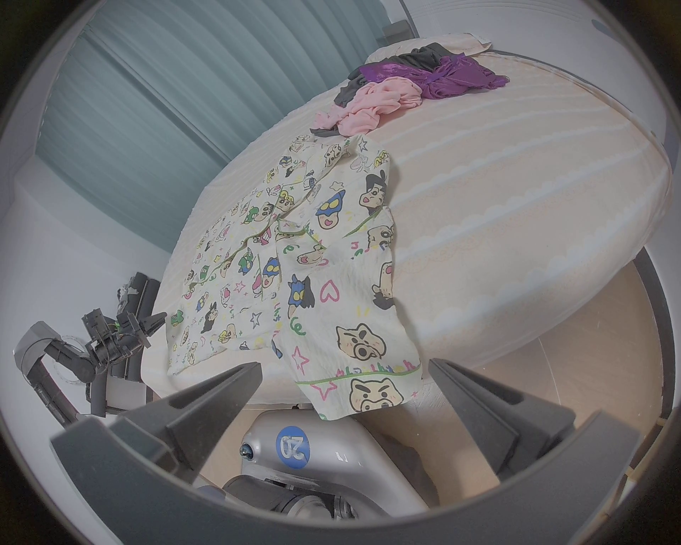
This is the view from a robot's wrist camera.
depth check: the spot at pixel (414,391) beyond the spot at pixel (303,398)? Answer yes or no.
no
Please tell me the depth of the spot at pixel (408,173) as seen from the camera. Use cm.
23 cm
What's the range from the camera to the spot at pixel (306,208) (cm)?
30 cm
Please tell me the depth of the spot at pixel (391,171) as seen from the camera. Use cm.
24 cm
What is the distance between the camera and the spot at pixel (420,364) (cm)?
14 cm
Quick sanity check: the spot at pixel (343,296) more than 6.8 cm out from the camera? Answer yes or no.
yes
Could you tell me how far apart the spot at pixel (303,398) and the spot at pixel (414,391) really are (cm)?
12 cm
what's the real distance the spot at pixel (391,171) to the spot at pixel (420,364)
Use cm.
25 cm
